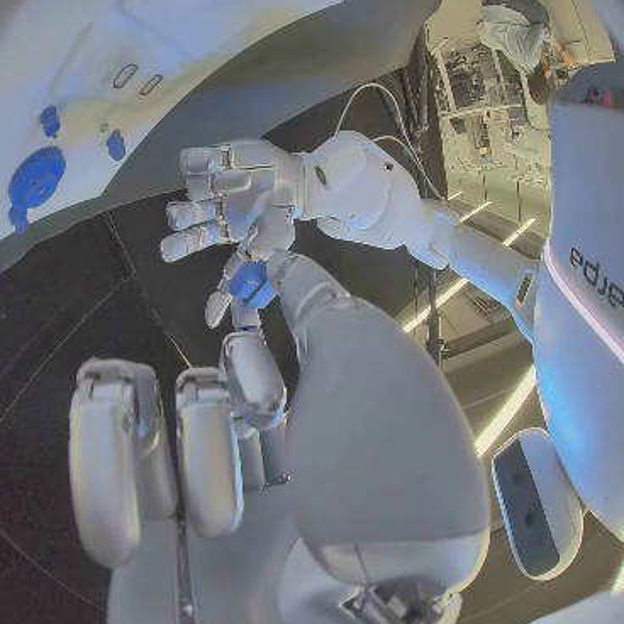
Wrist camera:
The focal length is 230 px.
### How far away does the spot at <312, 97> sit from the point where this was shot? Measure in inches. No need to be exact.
I'd say 18 in.

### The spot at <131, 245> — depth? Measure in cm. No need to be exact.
About 70 cm.

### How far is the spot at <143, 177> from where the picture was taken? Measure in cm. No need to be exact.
Around 32 cm.

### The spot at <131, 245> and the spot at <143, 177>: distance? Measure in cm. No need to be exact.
Around 55 cm, point to point.

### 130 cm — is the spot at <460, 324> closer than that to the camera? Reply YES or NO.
NO

